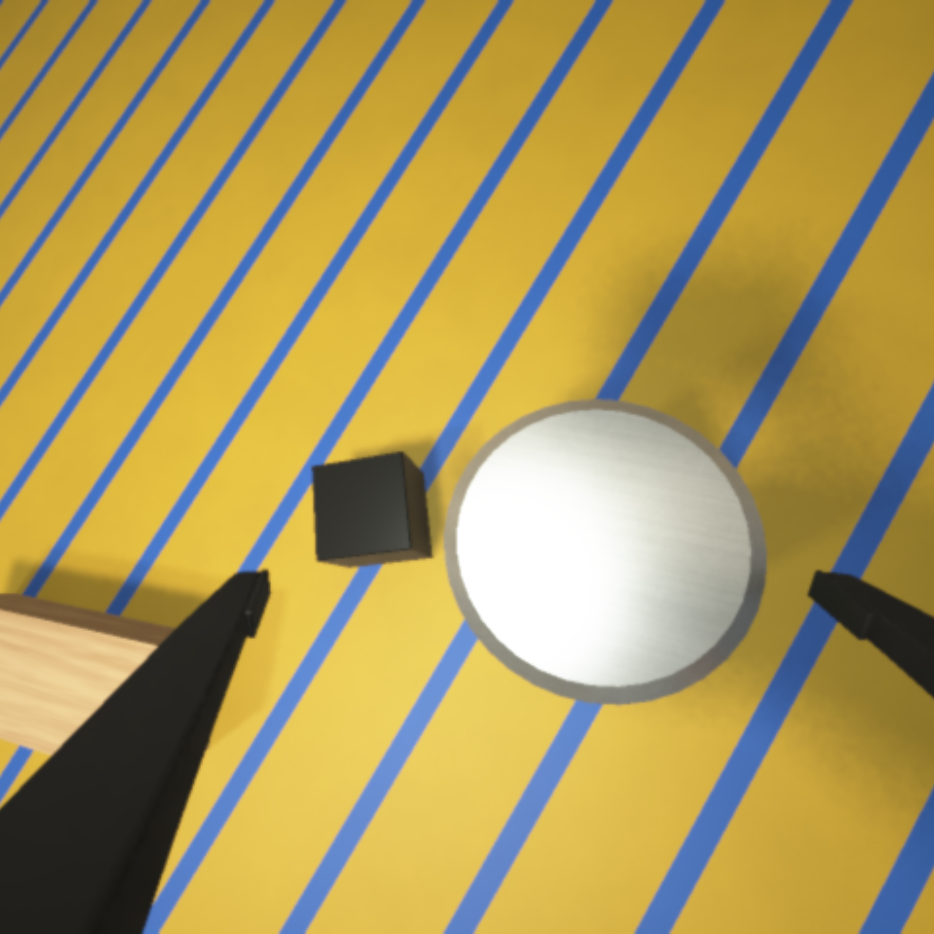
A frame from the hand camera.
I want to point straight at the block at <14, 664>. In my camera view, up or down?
Down.
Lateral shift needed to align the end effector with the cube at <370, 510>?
0.040 metres left.
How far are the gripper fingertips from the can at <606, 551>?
0.016 metres.
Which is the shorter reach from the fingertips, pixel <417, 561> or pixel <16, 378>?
Pixel <417, 561>.
